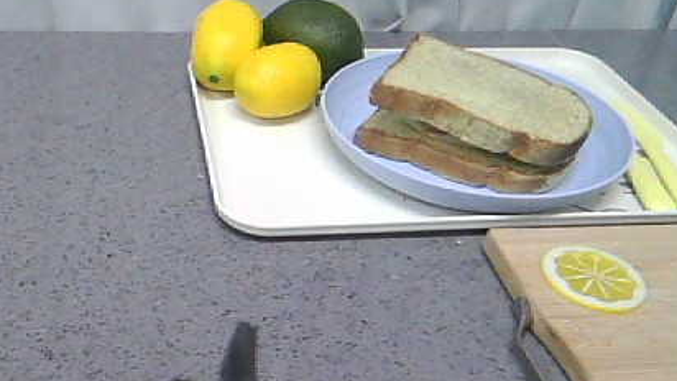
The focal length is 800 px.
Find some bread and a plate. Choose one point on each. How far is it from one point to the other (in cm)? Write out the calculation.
Bread: pixel (503, 109), depth ≈ 55.4 cm
Plate: pixel (605, 155), depth ≈ 58.3 cm
Offset across the image ≈ 8.7 cm
Depth offset = 58.3 - 55.4 = 2.9 cm
Distance = sqrt(offset across the image^2 + depth offset^2) = sqrt(8.7^2 + 2.9^2) = 9.2 cm
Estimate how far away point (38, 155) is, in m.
0.588
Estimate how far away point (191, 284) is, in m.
0.481
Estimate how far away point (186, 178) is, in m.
0.574
